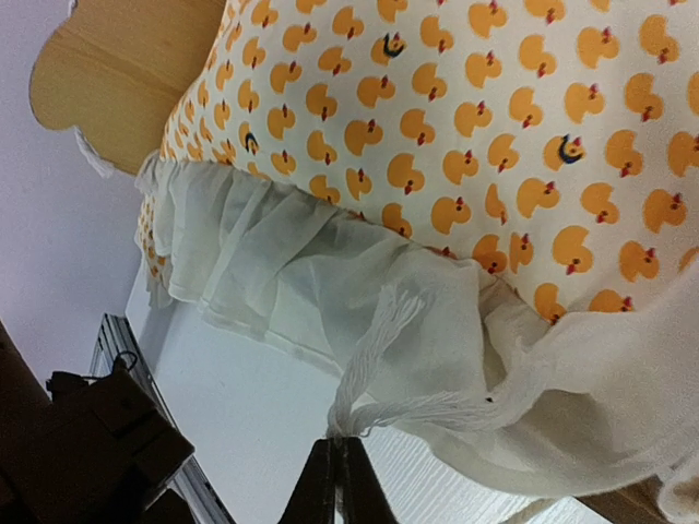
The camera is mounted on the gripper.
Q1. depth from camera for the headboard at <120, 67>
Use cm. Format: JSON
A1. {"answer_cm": 24.9}

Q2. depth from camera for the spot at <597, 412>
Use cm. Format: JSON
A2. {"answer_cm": 8.7}

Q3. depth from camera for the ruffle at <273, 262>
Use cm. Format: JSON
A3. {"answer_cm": 17.9}

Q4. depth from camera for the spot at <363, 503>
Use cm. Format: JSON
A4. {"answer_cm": 6.2}

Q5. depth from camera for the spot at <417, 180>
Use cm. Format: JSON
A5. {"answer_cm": 14.8}

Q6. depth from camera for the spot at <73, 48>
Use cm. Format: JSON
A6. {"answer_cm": 21.4}

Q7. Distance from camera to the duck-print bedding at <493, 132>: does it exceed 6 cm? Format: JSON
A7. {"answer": true}

